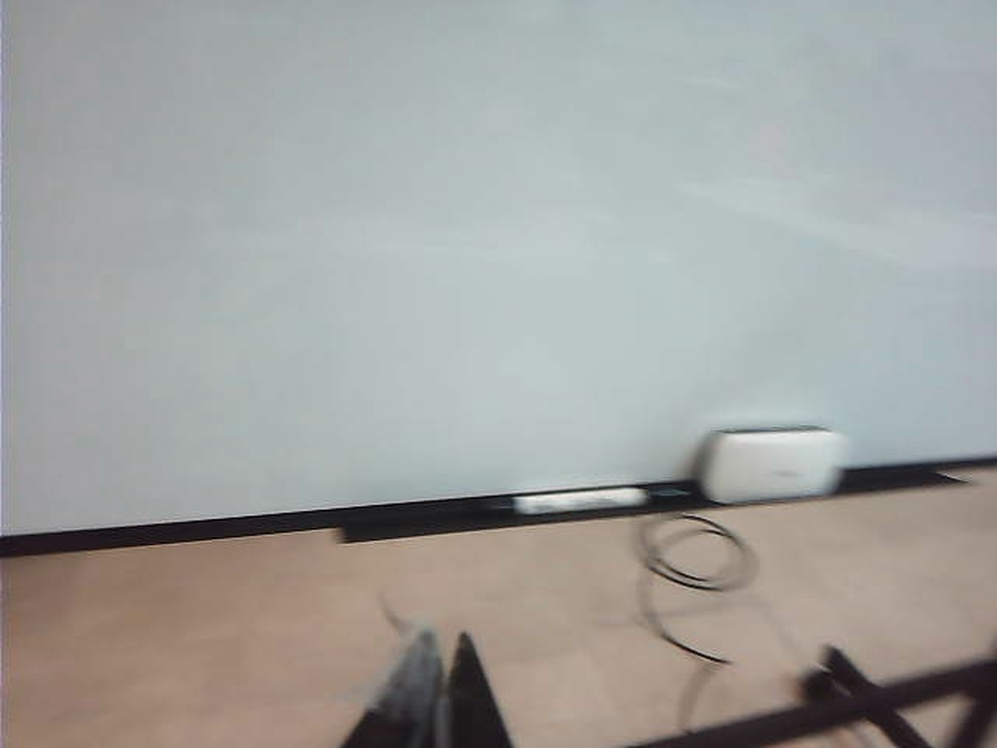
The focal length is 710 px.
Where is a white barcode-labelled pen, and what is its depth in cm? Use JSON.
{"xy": [580, 501], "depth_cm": 56.5}
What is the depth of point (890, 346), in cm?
62.2
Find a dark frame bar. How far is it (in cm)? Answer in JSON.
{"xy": [873, 702], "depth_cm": 86.5}
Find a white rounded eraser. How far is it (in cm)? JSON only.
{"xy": [771, 465], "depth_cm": 59.4}
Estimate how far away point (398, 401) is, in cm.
49.5
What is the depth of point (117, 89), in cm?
36.9
